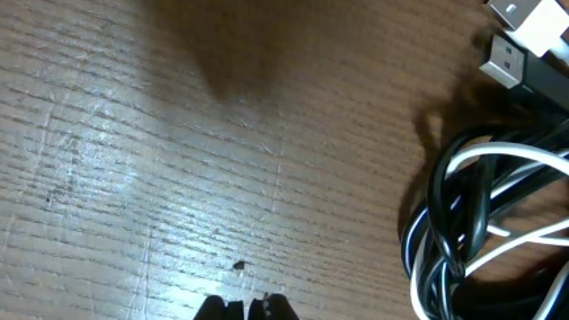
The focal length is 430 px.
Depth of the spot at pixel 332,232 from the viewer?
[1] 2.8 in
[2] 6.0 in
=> [2] 6.0 in
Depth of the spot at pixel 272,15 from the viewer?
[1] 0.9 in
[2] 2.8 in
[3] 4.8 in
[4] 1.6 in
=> [3] 4.8 in
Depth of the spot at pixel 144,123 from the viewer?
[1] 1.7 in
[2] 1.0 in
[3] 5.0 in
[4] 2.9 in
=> [3] 5.0 in
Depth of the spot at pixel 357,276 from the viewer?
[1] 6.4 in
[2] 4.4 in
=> [1] 6.4 in
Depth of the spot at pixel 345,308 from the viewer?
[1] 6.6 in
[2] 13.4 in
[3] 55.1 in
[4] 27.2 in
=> [1] 6.6 in
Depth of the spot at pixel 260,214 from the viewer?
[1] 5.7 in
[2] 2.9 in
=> [1] 5.7 in
